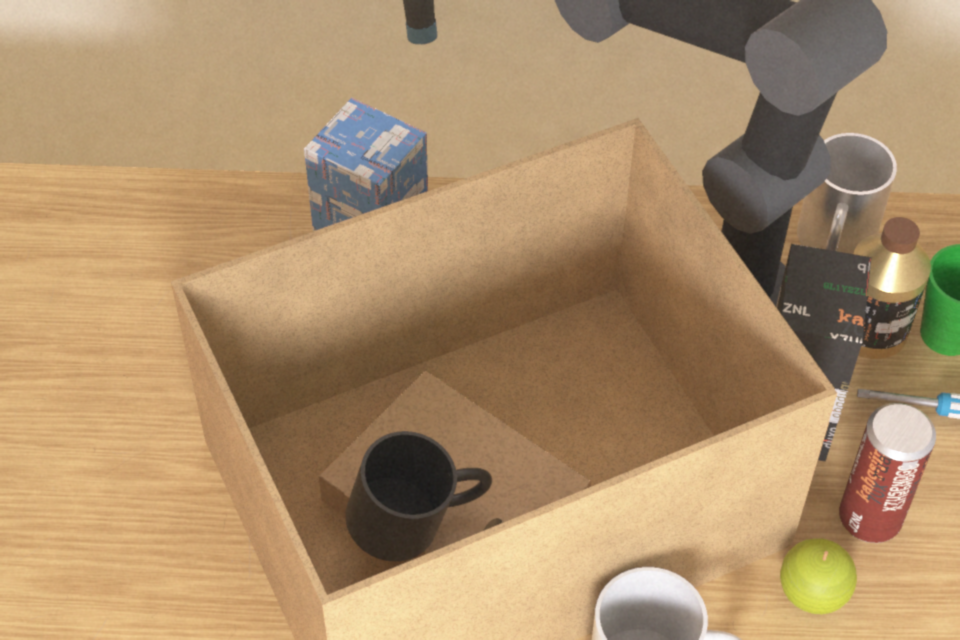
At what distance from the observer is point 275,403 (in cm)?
148.6

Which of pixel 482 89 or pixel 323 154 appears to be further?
pixel 482 89

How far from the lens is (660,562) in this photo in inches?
52.91

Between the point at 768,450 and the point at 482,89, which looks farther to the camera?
the point at 482,89

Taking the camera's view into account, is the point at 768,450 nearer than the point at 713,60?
Yes

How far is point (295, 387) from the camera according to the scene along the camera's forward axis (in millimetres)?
1482

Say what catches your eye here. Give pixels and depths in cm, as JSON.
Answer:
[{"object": "bottle", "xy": [892, 286], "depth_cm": 147.1}, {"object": "mug", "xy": [409, 489], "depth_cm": 140.2}]

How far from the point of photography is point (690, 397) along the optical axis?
1.515 m

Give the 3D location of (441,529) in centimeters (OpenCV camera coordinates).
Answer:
(-3.1, 16.7, 139.3)

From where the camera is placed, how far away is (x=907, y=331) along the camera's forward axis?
1.533 metres

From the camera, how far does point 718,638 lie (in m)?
1.290

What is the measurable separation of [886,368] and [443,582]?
1.734 feet

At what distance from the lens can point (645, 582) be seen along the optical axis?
132.3 centimetres

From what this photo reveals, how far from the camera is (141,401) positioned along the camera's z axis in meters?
1.516

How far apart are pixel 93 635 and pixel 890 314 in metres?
0.713

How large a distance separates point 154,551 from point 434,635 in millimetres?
287

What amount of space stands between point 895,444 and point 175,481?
1.932ft

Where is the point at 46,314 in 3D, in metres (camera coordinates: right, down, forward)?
(-0.389, -0.005, 1.572)
